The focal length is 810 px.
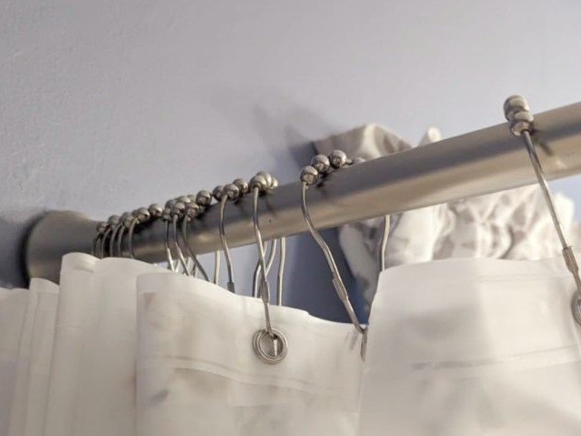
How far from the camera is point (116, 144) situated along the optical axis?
0.70m

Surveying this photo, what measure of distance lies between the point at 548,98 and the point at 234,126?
0.75 m

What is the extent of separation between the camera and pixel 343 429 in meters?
0.47

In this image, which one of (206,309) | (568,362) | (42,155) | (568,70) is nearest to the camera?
(568,362)

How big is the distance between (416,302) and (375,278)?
0.43m

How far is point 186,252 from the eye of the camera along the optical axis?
0.52 m

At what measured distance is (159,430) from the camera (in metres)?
0.41

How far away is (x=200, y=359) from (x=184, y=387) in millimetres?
18

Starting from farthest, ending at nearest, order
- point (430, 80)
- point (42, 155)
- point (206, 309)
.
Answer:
1. point (430, 80)
2. point (42, 155)
3. point (206, 309)

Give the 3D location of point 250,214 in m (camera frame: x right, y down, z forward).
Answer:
(-0.02, 0.00, 0.50)

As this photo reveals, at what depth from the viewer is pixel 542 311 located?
1.26ft

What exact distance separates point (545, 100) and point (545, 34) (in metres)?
0.13

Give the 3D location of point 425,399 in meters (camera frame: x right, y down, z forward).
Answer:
(0.06, 0.09, 0.39)

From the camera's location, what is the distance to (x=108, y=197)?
2.23 ft

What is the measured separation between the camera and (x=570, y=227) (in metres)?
1.12

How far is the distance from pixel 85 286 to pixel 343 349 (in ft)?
0.52

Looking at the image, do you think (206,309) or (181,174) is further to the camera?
(181,174)

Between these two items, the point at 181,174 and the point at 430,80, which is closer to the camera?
the point at 181,174

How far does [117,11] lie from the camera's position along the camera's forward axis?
2.41 feet

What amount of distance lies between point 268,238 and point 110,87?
0.29 meters

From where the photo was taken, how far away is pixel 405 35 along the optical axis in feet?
3.56

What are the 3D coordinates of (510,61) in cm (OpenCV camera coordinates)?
(35, -25, 129)

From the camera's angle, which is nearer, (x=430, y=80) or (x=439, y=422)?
(x=439, y=422)
